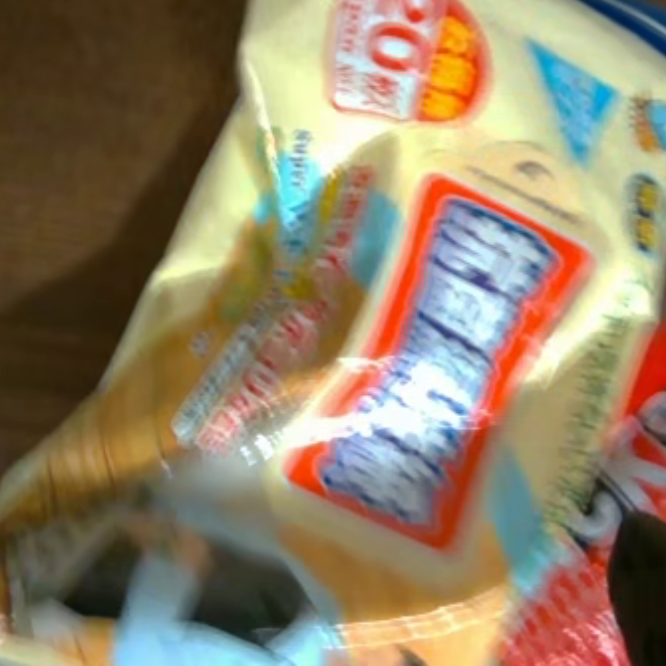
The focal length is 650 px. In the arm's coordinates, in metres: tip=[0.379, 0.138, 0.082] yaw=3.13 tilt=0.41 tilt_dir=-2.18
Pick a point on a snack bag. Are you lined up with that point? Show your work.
Snack bag: at (329, 444)
Where the gripper would land: (248, 449)
Gap right in the picture ≈ 0.018 m
Gap up in the picture ≈ -0.001 m
Picture right, in the arm's axes = (cos(yaw), sin(yaw)) = (cos(3.13), sin(3.13)) = (-1.000, 0.012)
Picture up, in the arm's axes = (-sin(yaw), cos(yaw)) = (-0.012, -1.000)
Move = gap right · picture right + gap up · picture up = 0.018 · (-1.000, 0.012) + (-0.001) · (-0.012, -1.000) = (-0.018, 0.001) m
Goal = tip + move = (0.379, 0.138) + (-0.018, 0.001) = (0.361, 0.139) m
Distance to move = √((-0.018)² + 0.001²) = 0.018 m
Lined up (within 0.02 m)? 0.018 < 0.02, so yes
